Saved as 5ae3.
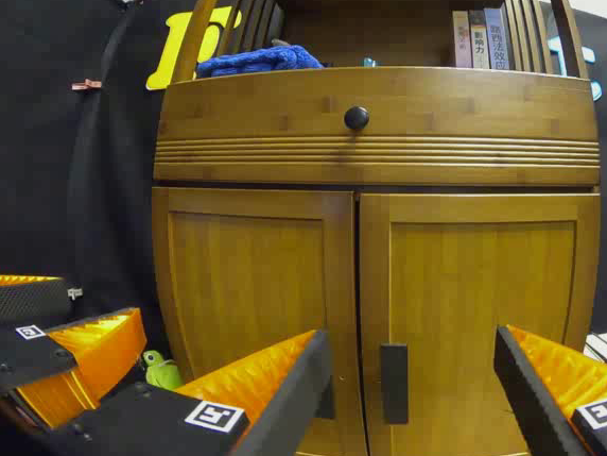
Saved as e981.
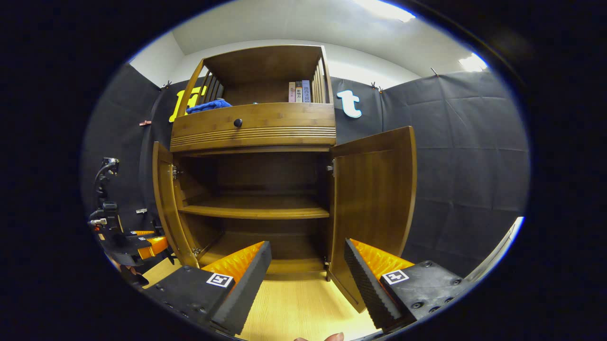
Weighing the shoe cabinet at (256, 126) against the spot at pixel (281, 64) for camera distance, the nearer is the shoe cabinet at (256, 126).
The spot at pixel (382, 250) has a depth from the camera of 21.1 cm.
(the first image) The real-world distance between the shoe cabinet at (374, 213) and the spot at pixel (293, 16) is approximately 73.5 cm.
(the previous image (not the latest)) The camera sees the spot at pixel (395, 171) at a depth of 34.4 cm.
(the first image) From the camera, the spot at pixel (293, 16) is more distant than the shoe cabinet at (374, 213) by 39.2 cm.
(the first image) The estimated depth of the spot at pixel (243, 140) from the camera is 39.2 cm.
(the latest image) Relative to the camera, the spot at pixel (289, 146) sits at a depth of 43.2 cm.
